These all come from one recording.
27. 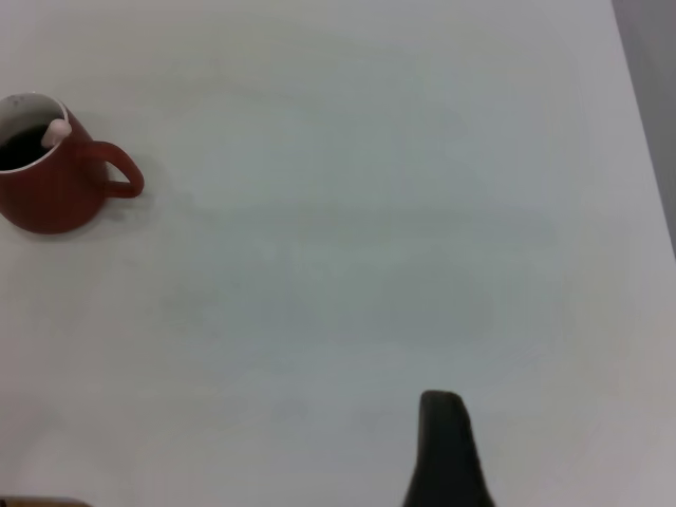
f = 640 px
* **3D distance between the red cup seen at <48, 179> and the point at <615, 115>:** 50.2 centimeters
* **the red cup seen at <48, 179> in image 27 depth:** 50.2 centimeters
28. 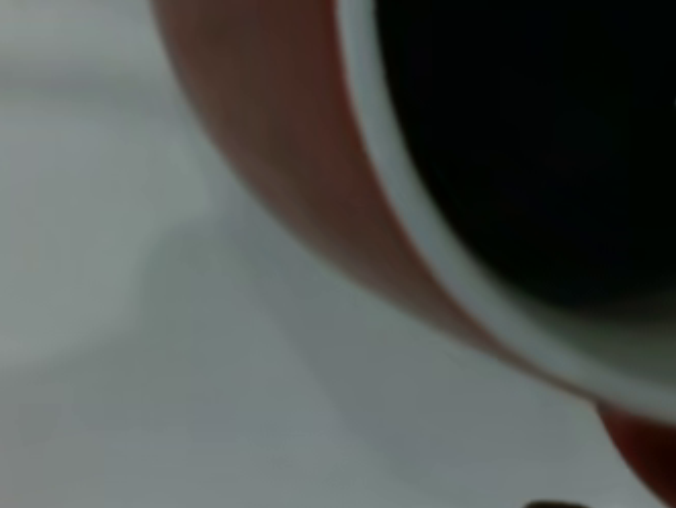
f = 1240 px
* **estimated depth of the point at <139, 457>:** 20.6 centimeters
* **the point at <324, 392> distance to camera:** 21.1 centimeters
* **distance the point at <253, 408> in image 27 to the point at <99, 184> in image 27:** 23.4 centimeters
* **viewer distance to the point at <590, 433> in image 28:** 22.7 centimeters
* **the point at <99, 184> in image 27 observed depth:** 54.9 centimeters
